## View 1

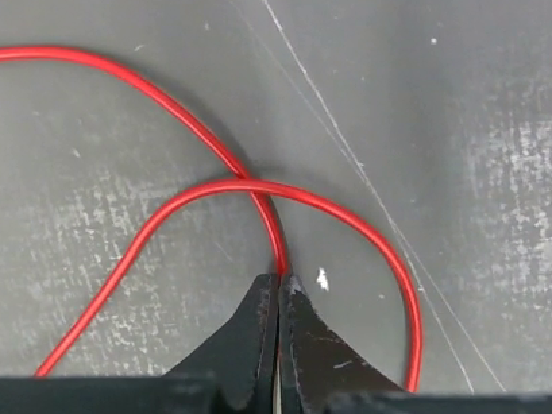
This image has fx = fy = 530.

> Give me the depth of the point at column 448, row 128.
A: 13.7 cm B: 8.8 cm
A
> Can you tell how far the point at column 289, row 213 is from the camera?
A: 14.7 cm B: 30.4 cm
A
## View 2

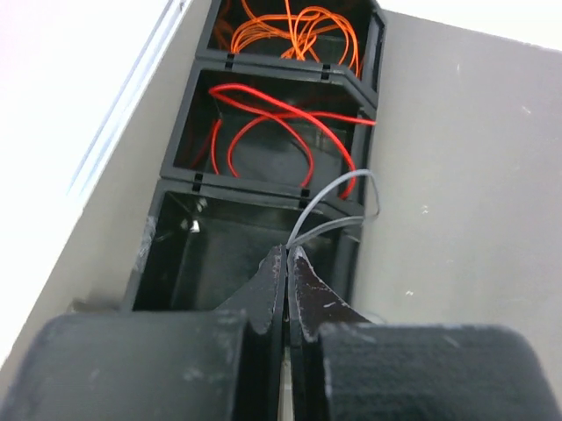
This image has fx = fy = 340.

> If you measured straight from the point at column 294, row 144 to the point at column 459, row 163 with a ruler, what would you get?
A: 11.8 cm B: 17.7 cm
B
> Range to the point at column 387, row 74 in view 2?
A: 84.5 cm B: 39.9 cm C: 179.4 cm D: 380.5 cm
B
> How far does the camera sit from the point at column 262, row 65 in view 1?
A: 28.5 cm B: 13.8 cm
B
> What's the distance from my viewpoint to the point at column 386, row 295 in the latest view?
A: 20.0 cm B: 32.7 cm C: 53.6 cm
B
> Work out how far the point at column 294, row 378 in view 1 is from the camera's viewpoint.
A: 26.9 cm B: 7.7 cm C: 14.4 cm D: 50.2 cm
B
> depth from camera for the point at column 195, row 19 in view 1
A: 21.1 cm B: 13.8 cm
B
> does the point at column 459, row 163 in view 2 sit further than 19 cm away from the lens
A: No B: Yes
B
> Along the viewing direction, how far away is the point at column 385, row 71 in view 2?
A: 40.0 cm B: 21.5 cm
A
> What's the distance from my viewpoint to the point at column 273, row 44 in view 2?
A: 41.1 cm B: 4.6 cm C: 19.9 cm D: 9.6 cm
A
